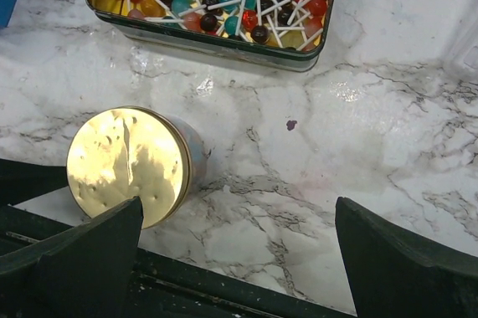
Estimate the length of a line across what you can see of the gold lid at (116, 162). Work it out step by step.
Real size ≈ 8.3 cm
Opposite edges: (69, 153), (189, 178)
Size in the image = √((189 - 69)² + (178 - 153)²) = 123 px
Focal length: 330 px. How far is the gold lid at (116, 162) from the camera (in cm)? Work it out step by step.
Depth = focal length · real size / size in the image = 330 · 8.3 / 123 = 22.3 cm
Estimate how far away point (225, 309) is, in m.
0.287
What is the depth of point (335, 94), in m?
0.267
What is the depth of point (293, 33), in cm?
26.0
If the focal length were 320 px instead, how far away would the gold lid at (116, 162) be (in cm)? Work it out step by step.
Depth = focal length · real size / size in the image = 320 · 8.3 / 123 = 21.6 cm
